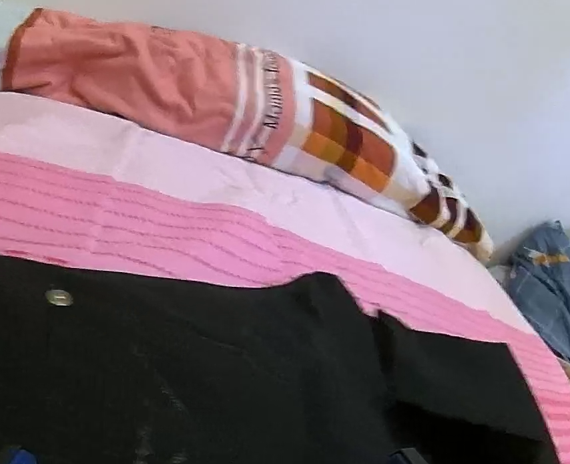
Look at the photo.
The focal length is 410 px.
distance camera to the spot at 21,11 - 41.3 cm.
camera depth of the spot at 41,265 - 17.3 cm.
direct distance the spot at 145,457–the spot at 445,220 - 70.9 cm.
viewer distance to the spot at 25,245 - 21.8 cm.
lens-to-spot at 275,386 distance - 20.7 cm.
